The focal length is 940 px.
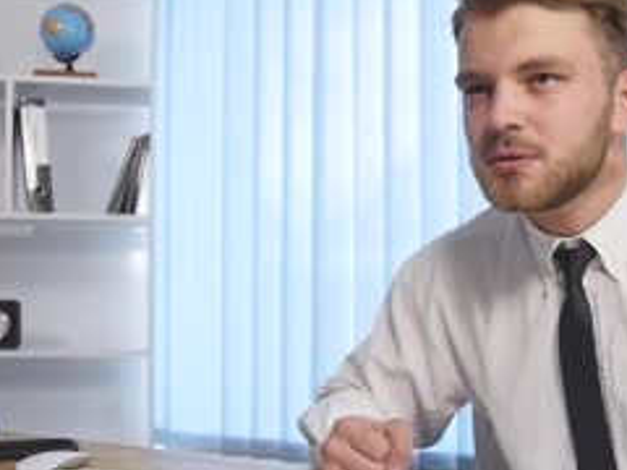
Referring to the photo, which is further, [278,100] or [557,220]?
[278,100]

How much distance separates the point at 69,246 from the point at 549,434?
2260 mm

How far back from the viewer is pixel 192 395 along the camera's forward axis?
3.33 m

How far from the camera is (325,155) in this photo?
3025mm

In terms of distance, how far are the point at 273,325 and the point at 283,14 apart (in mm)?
1033

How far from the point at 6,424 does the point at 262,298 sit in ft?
2.98

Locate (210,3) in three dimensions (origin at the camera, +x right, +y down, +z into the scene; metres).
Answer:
(-0.35, -0.81, 3.38)

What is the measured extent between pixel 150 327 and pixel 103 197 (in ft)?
1.55

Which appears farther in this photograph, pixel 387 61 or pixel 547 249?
pixel 387 61

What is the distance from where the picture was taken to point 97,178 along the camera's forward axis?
10.3 feet

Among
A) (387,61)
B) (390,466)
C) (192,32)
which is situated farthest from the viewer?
(192,32)

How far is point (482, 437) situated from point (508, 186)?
0.37 m

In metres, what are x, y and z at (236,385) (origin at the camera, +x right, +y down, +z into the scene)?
(-0.26, 0.52, 3.22)

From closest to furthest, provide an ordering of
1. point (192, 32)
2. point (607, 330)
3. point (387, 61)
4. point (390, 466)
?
point (390, 466), point (607, 330), point (387, 61), point (192, 32)

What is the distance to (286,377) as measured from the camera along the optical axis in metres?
3.07

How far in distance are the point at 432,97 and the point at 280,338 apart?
0.93 meters

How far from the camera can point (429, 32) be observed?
2.82m

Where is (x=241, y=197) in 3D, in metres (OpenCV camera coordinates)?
(-0.24, -0.13, 3.25)

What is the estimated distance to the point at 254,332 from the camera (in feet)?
10.4

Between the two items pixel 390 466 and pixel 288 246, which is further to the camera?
pixel 288 246

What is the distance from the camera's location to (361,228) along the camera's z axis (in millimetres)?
2945

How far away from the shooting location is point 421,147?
2797mm

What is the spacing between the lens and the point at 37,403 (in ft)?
10.3
